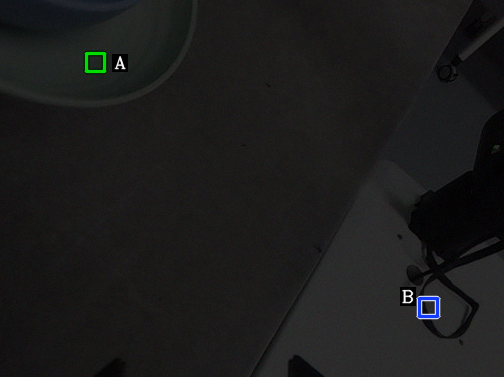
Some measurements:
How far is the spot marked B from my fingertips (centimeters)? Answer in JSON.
{"answer_cm": 40}
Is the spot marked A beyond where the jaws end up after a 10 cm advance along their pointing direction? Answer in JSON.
{"answer": true}
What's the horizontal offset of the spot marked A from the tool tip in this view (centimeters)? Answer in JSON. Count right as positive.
{"right_cm": -7}
